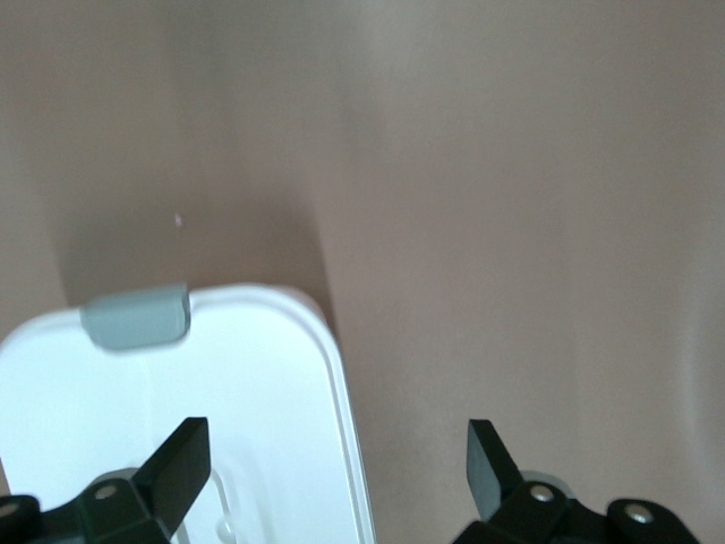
### Find the grey clip. Give the pixel, then the depth in cm.
(136, 315), 26.6 cm

